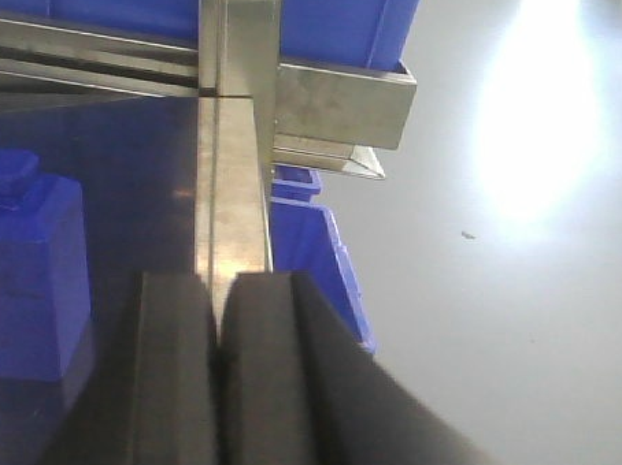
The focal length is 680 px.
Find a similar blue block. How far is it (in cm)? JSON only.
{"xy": [8, 242], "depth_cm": 25.0}
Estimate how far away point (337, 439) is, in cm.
7.2
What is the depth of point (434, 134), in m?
2.294
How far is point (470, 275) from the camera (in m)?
1.616
